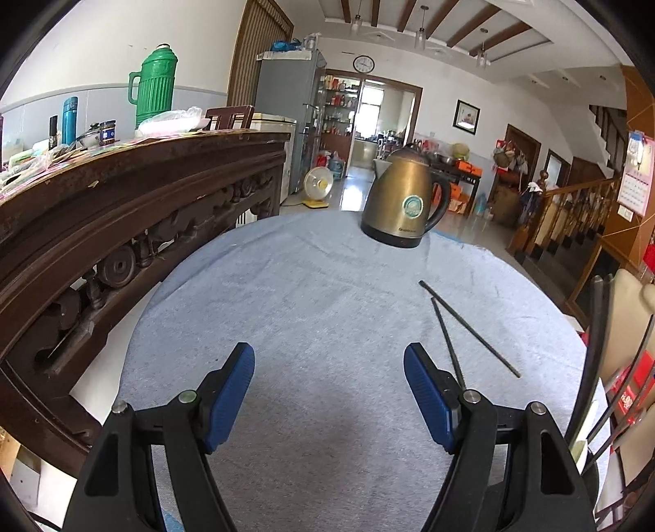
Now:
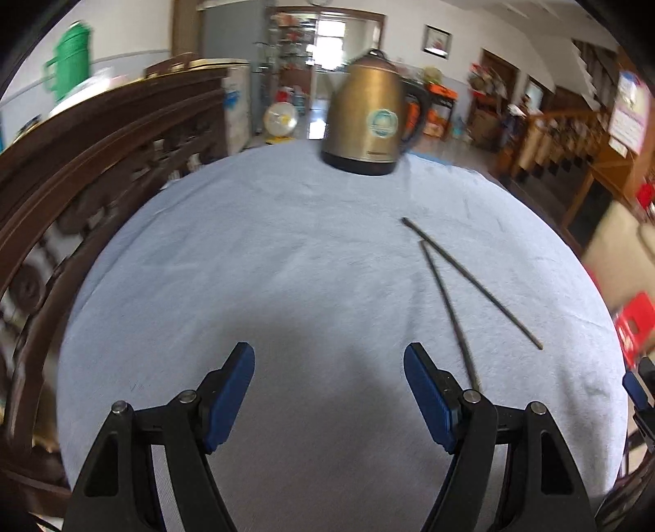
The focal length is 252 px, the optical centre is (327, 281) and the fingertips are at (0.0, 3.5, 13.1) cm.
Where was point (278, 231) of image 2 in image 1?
[331, 278]
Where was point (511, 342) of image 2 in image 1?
[493, 369]
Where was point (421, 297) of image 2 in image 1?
[428, 332]
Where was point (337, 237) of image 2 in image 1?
[373, 288]
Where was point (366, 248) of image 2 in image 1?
[393, 297]
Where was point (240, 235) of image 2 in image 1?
[303, 277]
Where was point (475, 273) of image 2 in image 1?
[470, 322]
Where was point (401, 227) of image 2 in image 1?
[419, 287]
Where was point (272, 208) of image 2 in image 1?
[326, 261]
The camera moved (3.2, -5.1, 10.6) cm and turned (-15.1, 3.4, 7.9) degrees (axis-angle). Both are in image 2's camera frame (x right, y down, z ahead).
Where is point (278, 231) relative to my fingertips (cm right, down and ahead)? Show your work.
Same point in image 1: (331, 278)
Lens distortion: small
Without the rotation = (331, 278) rotated by (15.1, -3.4, -7.9) degrees = (311, 210)
Parallax in x = 311 - 278 = 33 px
Pixels from centre = 311 - 327 = -16 px
Depth = (focal length * move right - pixels from centre * move ahead) / parallax = (252 * 3.2 - (-16) * 10.6) / 33 = (806.4 - (-169.6)) / 33 = 976 / 33 = 29.6 cm
Right of the camera ≈ -5.8 cm
Down from the camera ≈ -6.1 cm
From the fingertips = (right, down, depth) - fingertips = (-5.8, -6.1, 29.6) - (0.0, 3.5, 13.1) = (-5.8, -9.6, 16.5) cm
Between the fingers? no
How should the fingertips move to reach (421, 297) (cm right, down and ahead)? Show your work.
Same point in image 1: (428, 332)
Lens distortion: too large to triangulate
Depth ≈ 23.8 cm
Right of the camera ≈ 9.4 cm
Down from the camera ≈ 1.6 cm
From the fingertips = (right, down, depth) - fingertips = (9.4, 1.6, 23.8) - (0.0, 3.5, 13.1) = (9.4, -1.9, 10.7) cm
Between the fingers? no
